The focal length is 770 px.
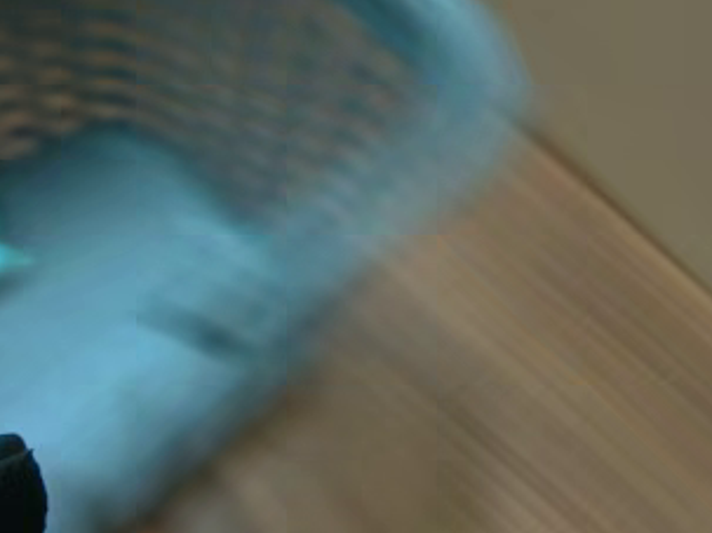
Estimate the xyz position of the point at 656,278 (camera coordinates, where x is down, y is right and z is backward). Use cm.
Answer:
(1.0, 25.4, -62.1)

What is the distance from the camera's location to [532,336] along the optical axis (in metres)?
0.571

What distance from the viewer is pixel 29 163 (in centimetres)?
51.5

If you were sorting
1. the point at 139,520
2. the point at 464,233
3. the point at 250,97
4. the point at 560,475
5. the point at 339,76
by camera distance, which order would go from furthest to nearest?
the point at 464,233
the point at 560,475
the point at 139,520
the point at 250,97
the point at 339,76

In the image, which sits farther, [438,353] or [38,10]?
[438,353]

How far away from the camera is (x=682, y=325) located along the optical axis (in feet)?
1.975

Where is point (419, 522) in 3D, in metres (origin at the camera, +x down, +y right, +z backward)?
(0.160, 0.041, -0.490)

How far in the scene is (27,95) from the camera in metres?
0.475

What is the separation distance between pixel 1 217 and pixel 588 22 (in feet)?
1.394

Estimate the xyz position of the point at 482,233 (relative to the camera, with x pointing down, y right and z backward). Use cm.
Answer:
(-2.7, 10.4, -61.1)

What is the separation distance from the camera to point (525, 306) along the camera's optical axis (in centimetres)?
58.5

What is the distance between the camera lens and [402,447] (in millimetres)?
512

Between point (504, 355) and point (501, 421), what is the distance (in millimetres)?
50

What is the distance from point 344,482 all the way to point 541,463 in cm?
13.7

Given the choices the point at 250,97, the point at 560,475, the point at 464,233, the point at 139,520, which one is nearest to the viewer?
the point at 250,97

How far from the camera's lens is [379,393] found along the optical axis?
1.733 feet

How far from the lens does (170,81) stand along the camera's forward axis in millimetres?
481

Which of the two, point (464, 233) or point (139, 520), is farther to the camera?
point (464, 233)

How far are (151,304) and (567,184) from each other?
36.4cm

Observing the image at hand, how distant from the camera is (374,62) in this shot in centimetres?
33.6

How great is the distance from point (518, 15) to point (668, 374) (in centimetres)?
31.0

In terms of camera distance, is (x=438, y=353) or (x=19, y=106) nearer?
(x=19, y=106)

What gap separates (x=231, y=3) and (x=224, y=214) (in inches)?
6.47
